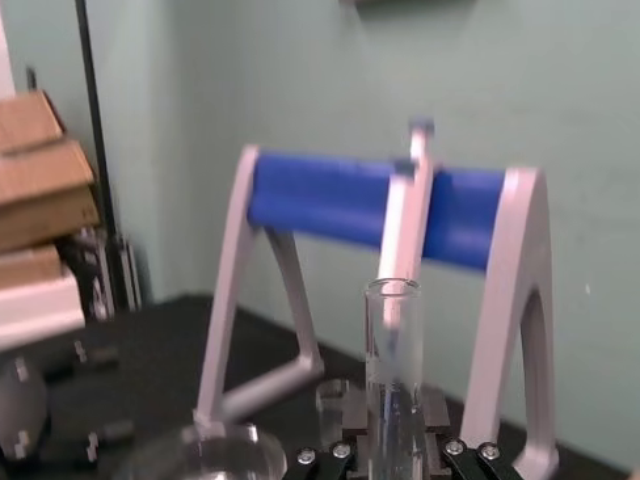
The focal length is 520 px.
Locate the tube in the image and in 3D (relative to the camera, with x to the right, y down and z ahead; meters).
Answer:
[391, 374], at (0.021, 0.040, 0.152)

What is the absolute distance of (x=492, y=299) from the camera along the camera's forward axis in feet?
1.079

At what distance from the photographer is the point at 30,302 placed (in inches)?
65.18

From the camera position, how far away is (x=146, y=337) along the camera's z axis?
29.93 inches

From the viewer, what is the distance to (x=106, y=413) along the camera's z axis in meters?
0.584

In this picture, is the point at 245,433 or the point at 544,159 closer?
the point at 245,433

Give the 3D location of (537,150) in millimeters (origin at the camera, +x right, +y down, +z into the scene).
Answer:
(310, -128, 709)

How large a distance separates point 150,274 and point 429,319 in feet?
3.683

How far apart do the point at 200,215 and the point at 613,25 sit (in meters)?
1.096

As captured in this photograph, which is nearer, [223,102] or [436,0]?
[436,0]

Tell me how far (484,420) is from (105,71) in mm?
1687

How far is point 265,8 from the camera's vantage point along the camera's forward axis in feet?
3.492

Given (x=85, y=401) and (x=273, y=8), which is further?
(x=273, y=8)

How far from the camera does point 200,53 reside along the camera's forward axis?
1.273 meters

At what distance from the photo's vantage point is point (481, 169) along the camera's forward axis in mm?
779

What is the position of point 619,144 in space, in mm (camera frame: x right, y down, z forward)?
(385, -122, 628)

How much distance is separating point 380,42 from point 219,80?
504 millimetres

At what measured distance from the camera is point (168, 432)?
543mm
